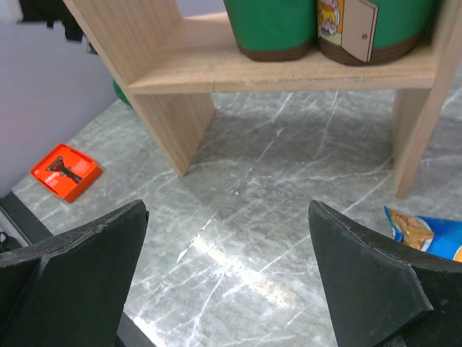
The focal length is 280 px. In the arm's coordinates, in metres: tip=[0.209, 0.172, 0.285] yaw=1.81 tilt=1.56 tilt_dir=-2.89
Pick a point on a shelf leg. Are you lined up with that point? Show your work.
Shelf leg: pixel (177, 118)
Where the gripper would land if lowered straight down: (290, 321)
Error right in the picture ≈ -0.162 m
Error up in the picture ≈ 0.324 m
Picture right, in the arm's axes = (cos(yaw), sin(yaw)) = (cos(1.81), sin(1.81)) = (-0.237, 0.972)
Picture up, in the arm's axes = (-sin(yaw), cos(yaw)) = (-0.972, -0.237)
Move = error right × picture right + error up × picture up = -0.162 × (-0.237, 0.972) + 0.324 × (-0.972, -0.237) = (-0.277, -0.234) m
Goal = tip + move = (0.209, 0.172) + (-0.277, -0.234) = (-0.068, -0.062) m
Distance to move = √((-0.277)² + (-0.234)²) = 0.363 m
Lined up (within 0.02 m)? 0.363 ≥ 0.02, so no
